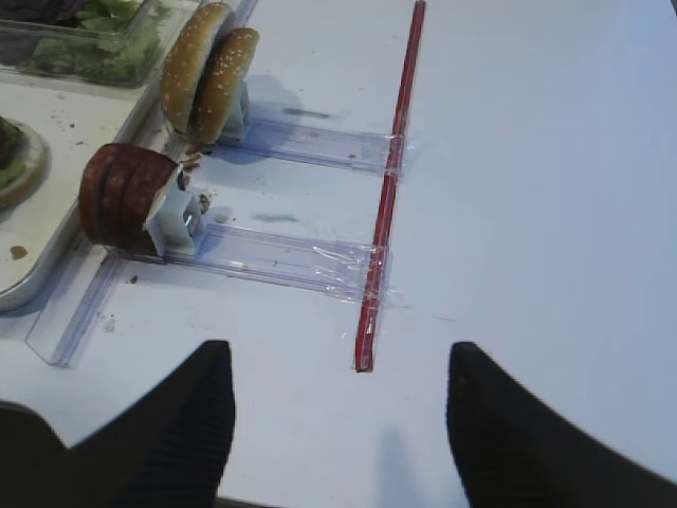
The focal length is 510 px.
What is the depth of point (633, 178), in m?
0.396
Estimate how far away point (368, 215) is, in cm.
36.4
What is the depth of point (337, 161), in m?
0.394
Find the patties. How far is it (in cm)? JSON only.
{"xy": [122, 197], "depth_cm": 29.2}
